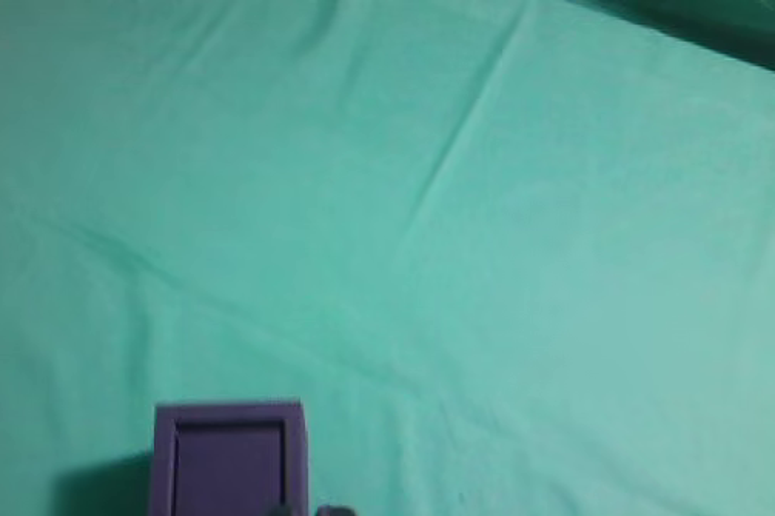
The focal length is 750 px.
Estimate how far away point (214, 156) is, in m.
0.591
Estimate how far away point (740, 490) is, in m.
0.467
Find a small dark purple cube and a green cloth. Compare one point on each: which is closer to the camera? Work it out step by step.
Small dark purple cube: at (228, 462), depth ≈ 40.8 cm
Green cloth: at (492, 230), depth ≈ 55.0 cm
Compare the depths: 40.8 < 55.0
Closer to the camera: small dark purple cube
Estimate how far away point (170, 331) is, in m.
0.531
